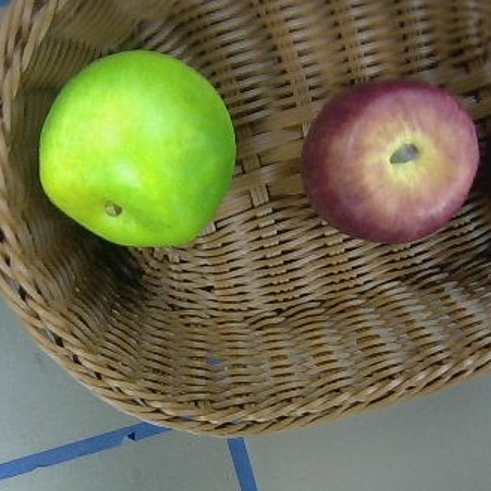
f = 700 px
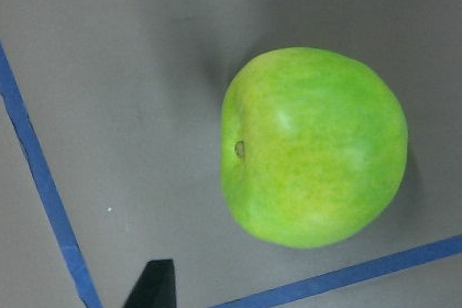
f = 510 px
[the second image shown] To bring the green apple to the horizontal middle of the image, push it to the left.
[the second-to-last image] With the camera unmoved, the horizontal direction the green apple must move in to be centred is right.
